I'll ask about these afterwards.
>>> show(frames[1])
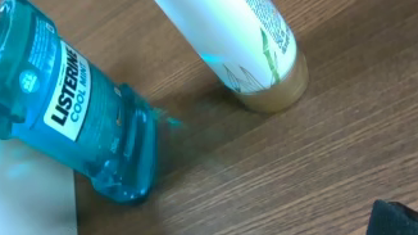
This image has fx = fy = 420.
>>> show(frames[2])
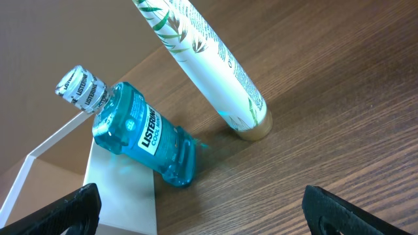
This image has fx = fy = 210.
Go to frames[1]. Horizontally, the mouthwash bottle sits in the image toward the left.
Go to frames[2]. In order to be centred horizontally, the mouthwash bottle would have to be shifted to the right.
